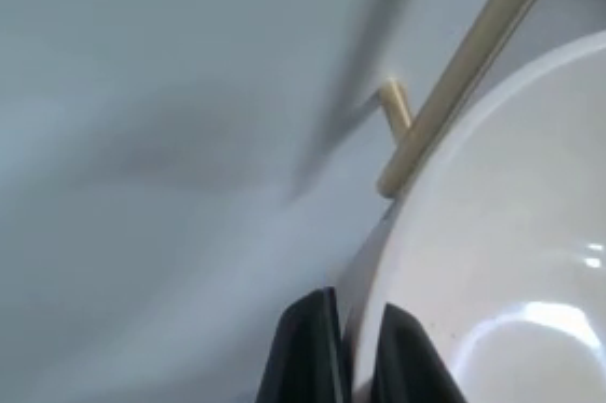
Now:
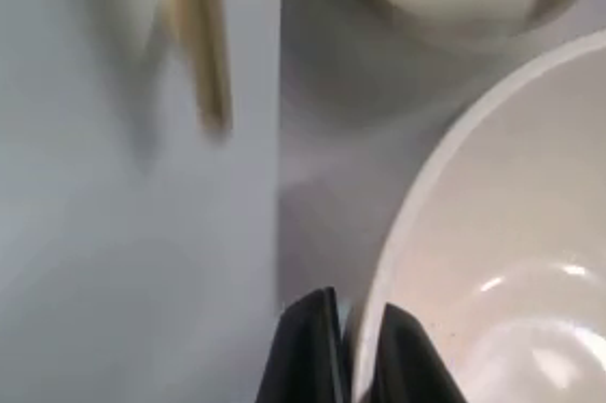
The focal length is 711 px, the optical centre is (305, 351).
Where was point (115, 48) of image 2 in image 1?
[351, 101]
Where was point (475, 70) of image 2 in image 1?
hidden
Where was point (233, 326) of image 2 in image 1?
[262, 336]
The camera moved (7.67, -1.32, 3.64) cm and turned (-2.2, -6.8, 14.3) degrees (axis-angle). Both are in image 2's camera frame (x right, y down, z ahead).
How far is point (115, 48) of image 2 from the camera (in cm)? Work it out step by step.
Match in image 1: (351, 101)
Lens distortion: small
Corrected for the turn = (351, 101) rotated by (2.2, 6.8, -14.3) degrees = (369, 53)
Disparity in x = 369 − 115 = 254 px
Pixels from centre = 369 − 305 = 64 px
Depth = (focal length × move right − pixels from centre × move ahead) / disparity = (711 × 7.67 − 64 × 3.64) / 254 = (5453.37 − 232.96) / 254 = 5220.41 / 254 = 20.6 cm
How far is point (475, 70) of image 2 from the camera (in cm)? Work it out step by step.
Match in image 1: hidden, so can't triangulate
Depth by eye ≈ 40.2 cm
